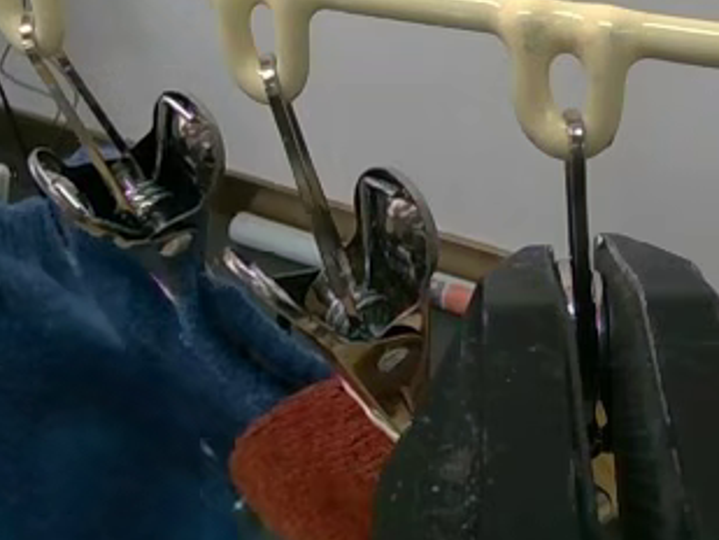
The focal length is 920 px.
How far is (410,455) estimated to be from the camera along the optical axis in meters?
0.071

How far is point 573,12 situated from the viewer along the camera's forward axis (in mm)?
108

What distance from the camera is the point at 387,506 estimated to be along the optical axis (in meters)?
0.068

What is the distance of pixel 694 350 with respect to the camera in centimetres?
7.3

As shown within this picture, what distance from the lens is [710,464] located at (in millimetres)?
64

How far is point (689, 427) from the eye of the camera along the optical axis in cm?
6.6

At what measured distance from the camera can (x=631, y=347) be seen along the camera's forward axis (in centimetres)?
7.7

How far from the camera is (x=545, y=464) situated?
64mm

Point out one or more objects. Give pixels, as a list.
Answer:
- end clip (573, 199)
